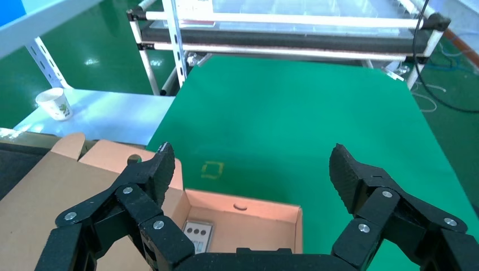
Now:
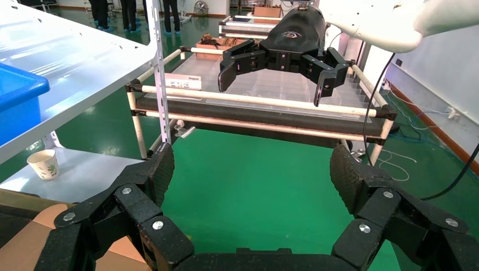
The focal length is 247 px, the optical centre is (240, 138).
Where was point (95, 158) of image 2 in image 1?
[107, 97]
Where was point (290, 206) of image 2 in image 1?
[329, 128]
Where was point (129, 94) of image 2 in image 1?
[132, 23]
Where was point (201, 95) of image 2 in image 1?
[214, 18]
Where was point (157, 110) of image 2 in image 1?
[165, 41]
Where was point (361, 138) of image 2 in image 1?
[400, 57]
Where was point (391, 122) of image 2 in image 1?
[439, 35]
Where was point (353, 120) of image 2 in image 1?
[391, 37]
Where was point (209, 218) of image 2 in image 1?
[241, 145]
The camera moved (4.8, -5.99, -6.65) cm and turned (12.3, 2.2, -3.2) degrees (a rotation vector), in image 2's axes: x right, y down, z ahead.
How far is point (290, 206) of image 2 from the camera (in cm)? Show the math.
Same point in image 1: (329, 128)
Lens distortion: small
Without the rotation = (329, 128) rotated by (-12.3, -2.2, 3.2) degrees = (319, 186)
Shift in x = 319 - 290 = 29 px
Pixels from centre = 319 - 240 = 79 px
Depth = (focal length * move right - pixels from centre * move ahead) / shift = (247 * 4.8 - 79 * (-6.65)) / 29 = (1185.6 - (-525.35)) / 29 = 1710.95 / 29 = 59.0 cm
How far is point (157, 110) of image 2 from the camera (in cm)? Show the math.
Same point in image 1: (165, 41)
Lens distortion: small
Without the rotation = (165, 41) rotated by (-12.3, -2.2, 3.2) degrees = (163, 93)
Shift in y = 93 - 110 = -17 px
Pixels from centre = 93 - 138 = -45 px
Depth = (focal length * move down - pixels from centre * move ahead) / shift = (247 * (-5.99) - (-45) * (-6.65)) / (-17) = (-1479.53 - 299.25) / (-17) = -1778.78 / (-17) = 104.6 cm
